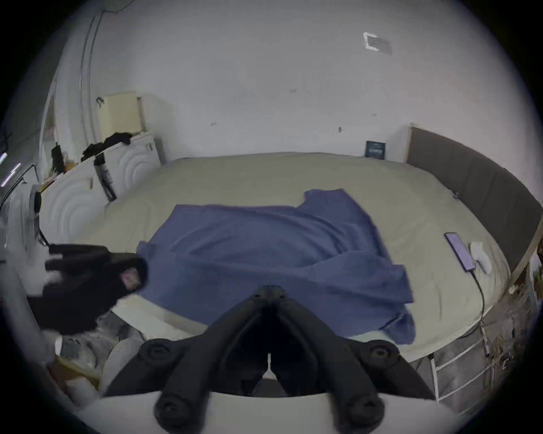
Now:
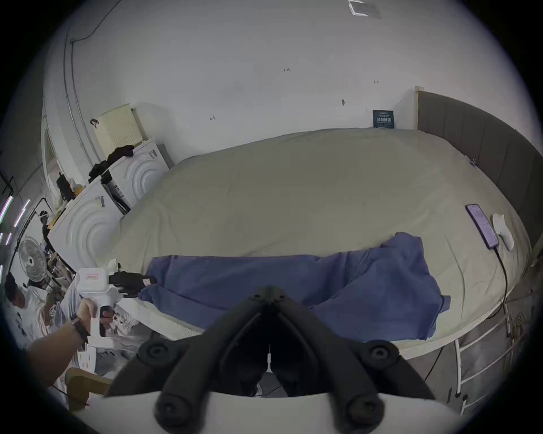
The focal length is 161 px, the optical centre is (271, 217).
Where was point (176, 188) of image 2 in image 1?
[167, 185]
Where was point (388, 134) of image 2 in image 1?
[378, 164]
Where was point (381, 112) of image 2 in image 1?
[374, 143]
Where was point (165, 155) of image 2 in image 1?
[160, 150]
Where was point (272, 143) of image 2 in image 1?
[267, 157]
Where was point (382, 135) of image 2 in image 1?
[372, 165]
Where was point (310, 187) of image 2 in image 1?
[300, 203]
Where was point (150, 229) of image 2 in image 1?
[135, 220]
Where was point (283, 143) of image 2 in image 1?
[277, 159]
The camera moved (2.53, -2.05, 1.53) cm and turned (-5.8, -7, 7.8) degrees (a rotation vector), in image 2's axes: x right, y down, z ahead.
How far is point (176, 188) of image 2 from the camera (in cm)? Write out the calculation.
In image 1: (167, 185)
Lens distortion: too large to triangulate
Estimated depth ≈ 75.5 cm
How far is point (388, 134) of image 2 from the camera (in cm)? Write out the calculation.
In image 1: (378, 164)
Lens distortion: too large to triangulate
Estimated depth ≈ 68.7 cm
